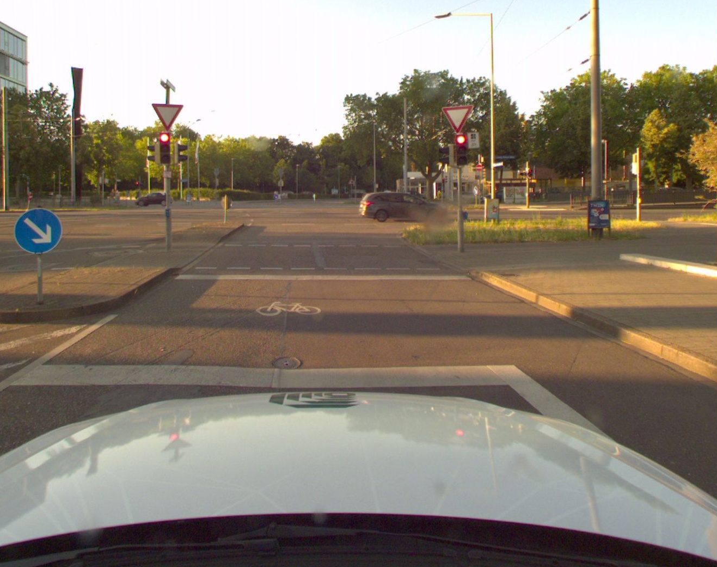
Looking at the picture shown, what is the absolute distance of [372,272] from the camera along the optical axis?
428 inches

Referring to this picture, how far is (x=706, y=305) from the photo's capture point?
7166 millimetres

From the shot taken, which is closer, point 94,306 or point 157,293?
point 94,306

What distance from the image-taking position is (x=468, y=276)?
10.6 meters

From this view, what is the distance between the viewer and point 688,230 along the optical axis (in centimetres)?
1960

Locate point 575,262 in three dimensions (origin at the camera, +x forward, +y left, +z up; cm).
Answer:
(1152, -442, 49)

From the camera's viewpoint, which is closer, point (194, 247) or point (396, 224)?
point (194, 247)

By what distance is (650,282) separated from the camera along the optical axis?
897 centimetres

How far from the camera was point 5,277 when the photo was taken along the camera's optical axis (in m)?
9.92

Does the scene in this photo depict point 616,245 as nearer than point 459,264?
No

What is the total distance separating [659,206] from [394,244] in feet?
91.4

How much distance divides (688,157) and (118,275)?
11076mm

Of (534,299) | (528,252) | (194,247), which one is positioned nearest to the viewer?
(534,299)

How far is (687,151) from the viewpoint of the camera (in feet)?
36.6

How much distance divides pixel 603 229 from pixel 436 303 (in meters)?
15.7

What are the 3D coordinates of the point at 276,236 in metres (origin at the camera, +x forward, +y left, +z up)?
(18.50, 2.97, 1.64)

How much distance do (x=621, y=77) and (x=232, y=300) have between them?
244 ft

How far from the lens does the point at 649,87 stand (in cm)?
7034

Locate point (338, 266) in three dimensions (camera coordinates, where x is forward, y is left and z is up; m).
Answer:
(11.81, 0.49, 0.40)

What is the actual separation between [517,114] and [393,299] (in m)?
57.2

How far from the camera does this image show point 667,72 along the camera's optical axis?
6834cm

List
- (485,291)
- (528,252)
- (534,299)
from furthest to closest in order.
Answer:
(528,252)
(485,291)
(534,299)

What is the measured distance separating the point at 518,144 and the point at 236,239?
161 feet
